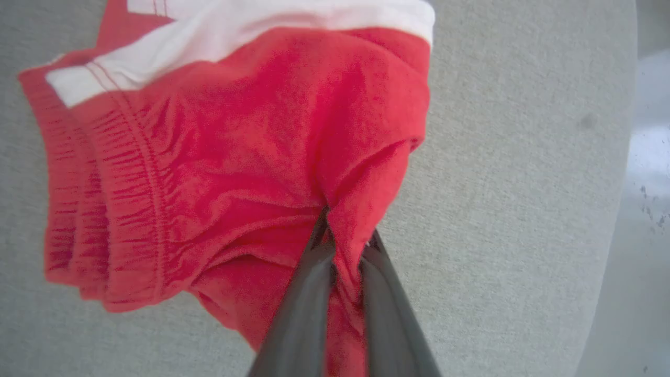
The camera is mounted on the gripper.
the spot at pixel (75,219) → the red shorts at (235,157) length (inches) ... 3.3
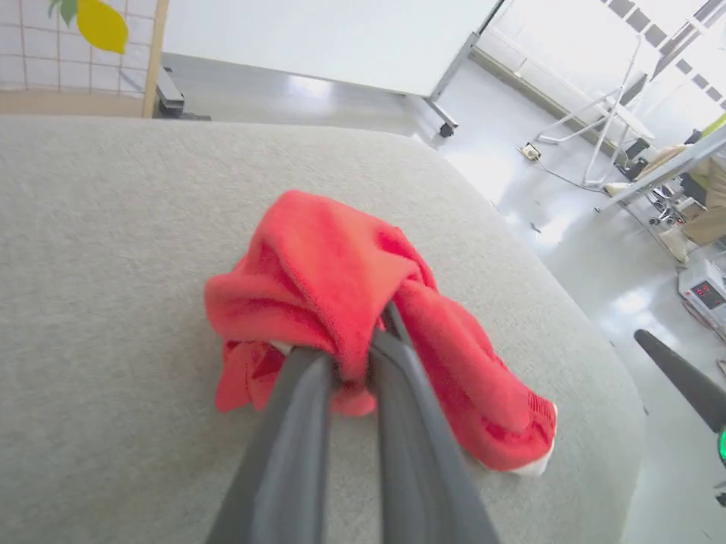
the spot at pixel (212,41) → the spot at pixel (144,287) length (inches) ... 36.0
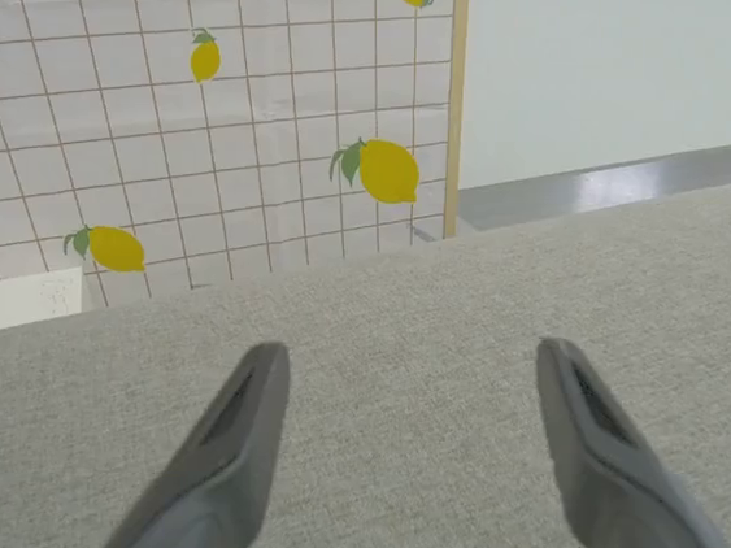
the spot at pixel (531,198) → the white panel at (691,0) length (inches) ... 16.5
